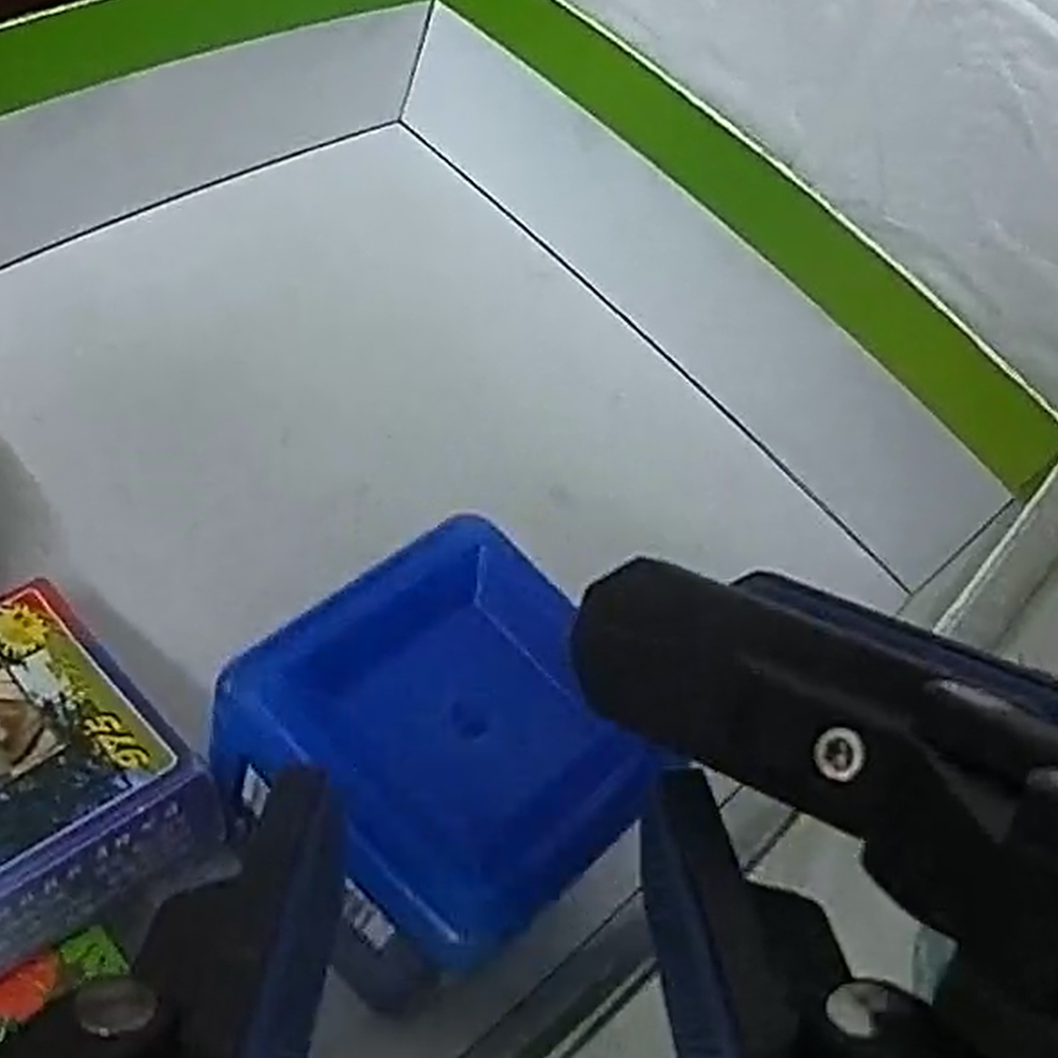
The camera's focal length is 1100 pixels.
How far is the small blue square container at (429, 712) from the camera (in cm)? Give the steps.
Actual size ≈ 5.2 cm
Edge pixels: (328, 597), (538, 918)
Apparent size = √((538 − 328)² + (918 − 597)²) = 384 px
Distance from the camera = focal length × actual size / apparent size = 1100 × 5.2 / 384 = 14.9 cm
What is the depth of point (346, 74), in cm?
27.4
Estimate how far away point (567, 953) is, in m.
0.186
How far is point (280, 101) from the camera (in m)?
0.263
